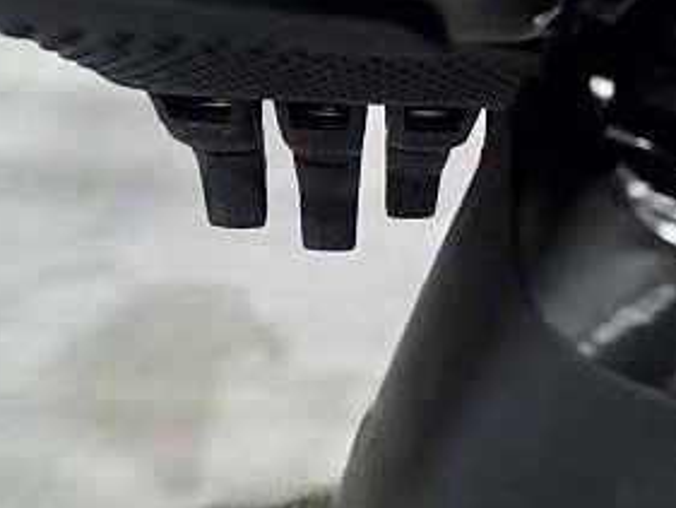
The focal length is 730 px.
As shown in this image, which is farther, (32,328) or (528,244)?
(32,328)

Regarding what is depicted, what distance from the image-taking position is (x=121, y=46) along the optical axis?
0.09 metres

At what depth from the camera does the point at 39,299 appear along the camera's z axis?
61.3 centimetres

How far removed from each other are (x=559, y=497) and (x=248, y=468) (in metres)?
0.52

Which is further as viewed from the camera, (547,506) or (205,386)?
(205,386)

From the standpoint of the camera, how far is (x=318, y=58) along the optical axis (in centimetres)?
8.0

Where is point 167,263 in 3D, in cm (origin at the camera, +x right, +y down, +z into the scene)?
(-13.7, 0.7, 61.5)

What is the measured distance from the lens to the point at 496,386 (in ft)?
0.24

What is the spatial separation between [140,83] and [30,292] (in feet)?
1.84

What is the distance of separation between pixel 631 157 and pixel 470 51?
0.02 meters

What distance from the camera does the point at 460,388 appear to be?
0.262 ft

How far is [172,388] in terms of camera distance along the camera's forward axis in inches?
23.35

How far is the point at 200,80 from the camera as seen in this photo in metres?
0.09

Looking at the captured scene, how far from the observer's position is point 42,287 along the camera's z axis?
61.5 cm

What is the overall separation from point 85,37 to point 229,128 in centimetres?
4.2

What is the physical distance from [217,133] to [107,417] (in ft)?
1.68

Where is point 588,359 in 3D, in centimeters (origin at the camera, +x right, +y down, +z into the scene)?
(2.3, 1.0, 6.5)

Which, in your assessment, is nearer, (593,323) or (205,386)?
(593,323)

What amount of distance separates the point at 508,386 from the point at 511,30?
3.5cm

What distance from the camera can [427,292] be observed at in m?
0.10

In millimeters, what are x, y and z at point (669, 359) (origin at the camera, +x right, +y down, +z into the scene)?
(30, 10, 63)
